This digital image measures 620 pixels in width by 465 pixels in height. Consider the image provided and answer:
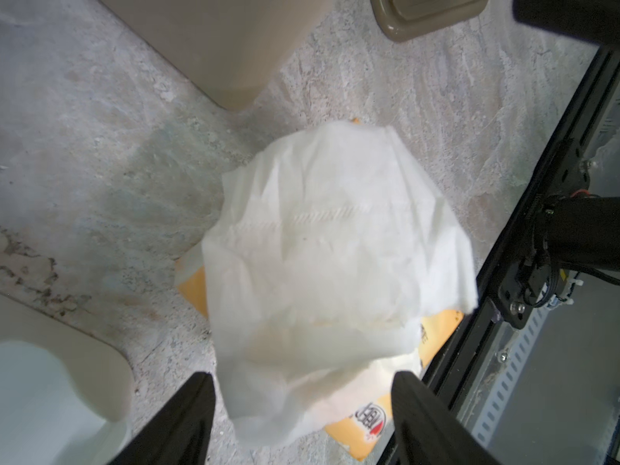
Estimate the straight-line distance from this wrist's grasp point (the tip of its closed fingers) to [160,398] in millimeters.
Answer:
85

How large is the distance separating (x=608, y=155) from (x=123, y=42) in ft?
1.692

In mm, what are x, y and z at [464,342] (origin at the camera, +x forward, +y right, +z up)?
(245, 143, -96)

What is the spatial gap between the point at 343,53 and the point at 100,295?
18.0cm

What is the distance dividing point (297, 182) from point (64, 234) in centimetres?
10.6

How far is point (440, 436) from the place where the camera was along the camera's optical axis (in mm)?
65

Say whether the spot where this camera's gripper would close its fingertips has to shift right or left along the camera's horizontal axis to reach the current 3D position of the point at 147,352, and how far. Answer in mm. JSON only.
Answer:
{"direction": "left", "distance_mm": 77}

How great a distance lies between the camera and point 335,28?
0.160 m

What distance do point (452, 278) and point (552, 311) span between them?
1.128 ft

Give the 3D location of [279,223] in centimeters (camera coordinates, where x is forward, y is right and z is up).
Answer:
(7.6, -0.9, 0.2)

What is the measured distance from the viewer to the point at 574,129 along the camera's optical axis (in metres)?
0.306

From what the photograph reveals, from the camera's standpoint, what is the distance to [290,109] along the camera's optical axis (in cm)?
15.0

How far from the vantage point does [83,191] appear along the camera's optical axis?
0.359 feet

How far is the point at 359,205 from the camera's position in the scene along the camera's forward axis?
0.076m

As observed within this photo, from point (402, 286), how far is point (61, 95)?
14.8cm

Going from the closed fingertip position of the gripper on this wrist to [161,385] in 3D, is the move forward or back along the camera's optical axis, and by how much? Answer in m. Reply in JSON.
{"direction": "forward", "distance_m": 0.034}

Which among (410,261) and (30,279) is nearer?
(410,261)

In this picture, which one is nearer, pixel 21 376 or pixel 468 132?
pixel 21 376

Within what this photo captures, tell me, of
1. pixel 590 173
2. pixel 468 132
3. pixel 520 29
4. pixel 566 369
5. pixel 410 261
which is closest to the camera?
pixel 410 261

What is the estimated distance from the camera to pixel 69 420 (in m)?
0.109

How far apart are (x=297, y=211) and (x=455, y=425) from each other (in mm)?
68

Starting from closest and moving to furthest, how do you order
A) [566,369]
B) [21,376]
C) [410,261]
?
1. [410,261]
2. [21,376]
3. [566,369]

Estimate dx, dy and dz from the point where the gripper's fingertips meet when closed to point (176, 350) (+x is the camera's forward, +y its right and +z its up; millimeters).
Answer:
(36, -66, -5)

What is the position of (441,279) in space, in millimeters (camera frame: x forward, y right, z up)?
(81, 40, -14)

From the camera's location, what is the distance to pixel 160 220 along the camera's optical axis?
124 millimetres

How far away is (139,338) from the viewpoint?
123 millimetres
